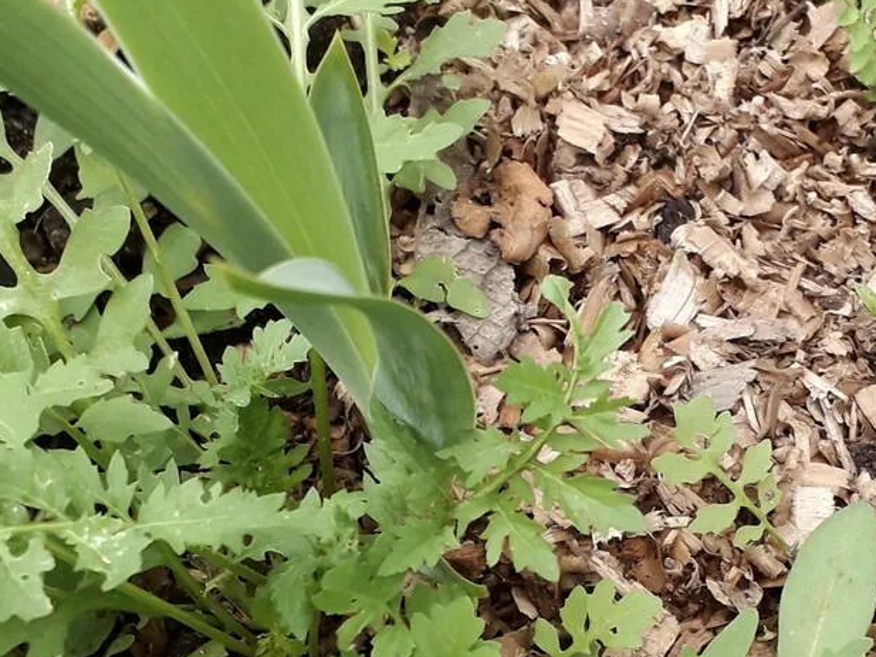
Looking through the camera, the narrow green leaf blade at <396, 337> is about 29.9 centimetres away.
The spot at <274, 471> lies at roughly 36.4 centimetres from the camera.
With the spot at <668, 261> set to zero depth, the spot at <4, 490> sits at -8.0 centimetres.
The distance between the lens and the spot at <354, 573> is 34.2 centimetres.
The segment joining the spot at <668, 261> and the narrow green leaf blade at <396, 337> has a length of 13.3 centimetres.
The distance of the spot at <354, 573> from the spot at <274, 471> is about 3.4 centimetres.
